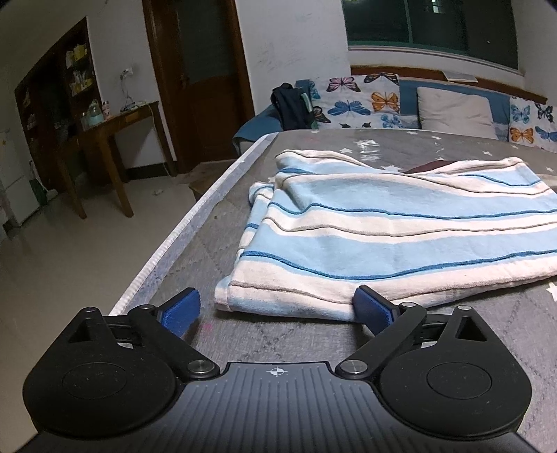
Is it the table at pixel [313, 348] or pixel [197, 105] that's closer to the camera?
the table at pixel [313, 348]
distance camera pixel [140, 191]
2.31 metres
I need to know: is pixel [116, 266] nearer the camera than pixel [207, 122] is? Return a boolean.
true
